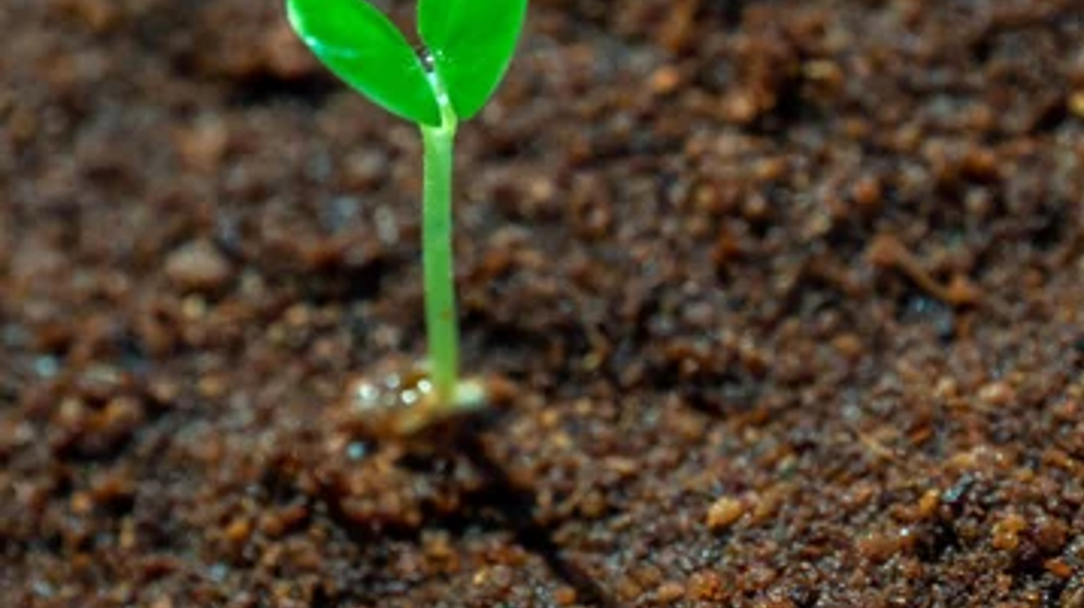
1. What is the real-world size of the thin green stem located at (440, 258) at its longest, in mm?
It's 19 mm long.
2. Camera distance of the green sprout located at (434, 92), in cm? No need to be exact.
Roughly 16 cm from the viewpoint.
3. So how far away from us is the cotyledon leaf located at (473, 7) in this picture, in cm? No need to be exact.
I'd say 16 cm.
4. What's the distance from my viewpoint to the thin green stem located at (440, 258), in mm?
It's 169 mm away.
